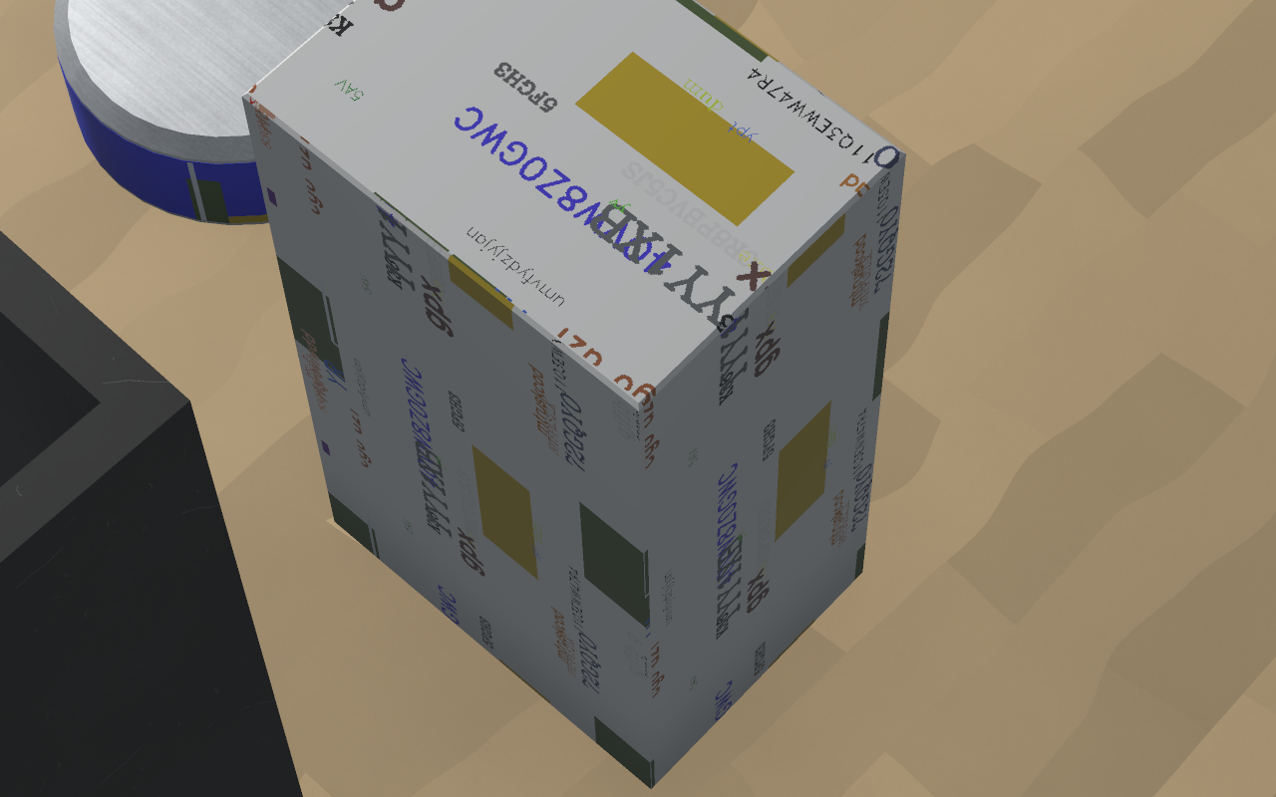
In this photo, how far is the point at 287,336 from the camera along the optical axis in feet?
2.406

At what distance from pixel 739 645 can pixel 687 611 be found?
44mm

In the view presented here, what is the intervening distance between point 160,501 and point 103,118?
0.842 ft

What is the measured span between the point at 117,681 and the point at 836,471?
0.586 ft

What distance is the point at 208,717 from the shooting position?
1.810 ft

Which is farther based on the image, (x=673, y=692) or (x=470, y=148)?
(x=673, y=692)

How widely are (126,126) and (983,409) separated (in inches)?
8.06

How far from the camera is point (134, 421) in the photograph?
47.1 centimetres

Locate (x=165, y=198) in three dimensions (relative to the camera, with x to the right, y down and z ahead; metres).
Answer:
(-0.110, -0.046, 0.739)

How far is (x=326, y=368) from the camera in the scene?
63.7 cm

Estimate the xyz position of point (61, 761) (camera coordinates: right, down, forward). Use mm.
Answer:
(-94, 59, 518)

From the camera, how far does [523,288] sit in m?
0.543

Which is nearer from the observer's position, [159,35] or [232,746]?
[232,746]

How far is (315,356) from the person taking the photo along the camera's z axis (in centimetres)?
63.6

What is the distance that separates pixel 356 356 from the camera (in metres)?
0.618

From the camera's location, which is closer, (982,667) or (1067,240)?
(982,667)

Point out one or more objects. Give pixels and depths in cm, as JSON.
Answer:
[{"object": "box", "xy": [587, 336], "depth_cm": 53.8}]

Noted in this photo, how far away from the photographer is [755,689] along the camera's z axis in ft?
2.258
